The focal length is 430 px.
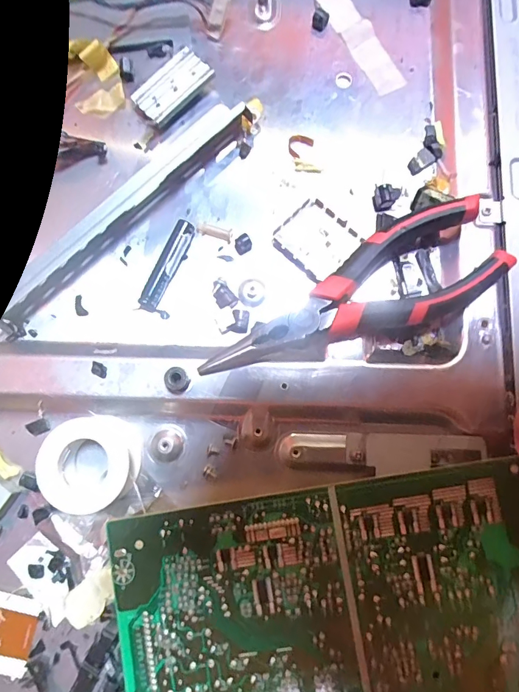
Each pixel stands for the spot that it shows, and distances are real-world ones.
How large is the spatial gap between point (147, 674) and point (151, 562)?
0.149 feet

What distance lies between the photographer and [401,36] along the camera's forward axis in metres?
0.256

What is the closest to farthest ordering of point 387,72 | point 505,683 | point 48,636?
point 505,683
point 48,636
point 387,72

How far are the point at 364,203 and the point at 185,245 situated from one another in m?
0.104

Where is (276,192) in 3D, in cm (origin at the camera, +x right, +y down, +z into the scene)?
(1.0, -8.8, 24.6)

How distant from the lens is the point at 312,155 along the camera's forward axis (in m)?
0.245

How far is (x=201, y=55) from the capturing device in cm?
26.3

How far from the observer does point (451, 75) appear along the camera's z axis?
0.248 metres

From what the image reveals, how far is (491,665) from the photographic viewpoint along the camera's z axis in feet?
0.582

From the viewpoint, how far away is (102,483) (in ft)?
0.666

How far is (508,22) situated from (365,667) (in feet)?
1.118

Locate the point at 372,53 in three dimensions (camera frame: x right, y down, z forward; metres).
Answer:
(0.067, -0.175, 0.256)

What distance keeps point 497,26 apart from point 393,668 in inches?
13.29

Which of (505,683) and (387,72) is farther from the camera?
(387,72)

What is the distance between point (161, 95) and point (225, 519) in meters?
0.232

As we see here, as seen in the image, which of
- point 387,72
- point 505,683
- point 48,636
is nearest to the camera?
point 505,683

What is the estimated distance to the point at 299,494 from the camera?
190 millimetres

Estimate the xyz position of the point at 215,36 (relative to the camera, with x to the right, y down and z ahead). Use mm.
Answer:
(-27, -186, 258)

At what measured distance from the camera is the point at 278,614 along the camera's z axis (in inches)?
7.23

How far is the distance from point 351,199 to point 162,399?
15.2 cm

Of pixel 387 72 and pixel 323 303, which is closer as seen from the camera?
pixel 323 303

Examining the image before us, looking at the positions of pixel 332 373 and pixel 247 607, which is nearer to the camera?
pixel 247 607

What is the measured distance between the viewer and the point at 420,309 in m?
0.206
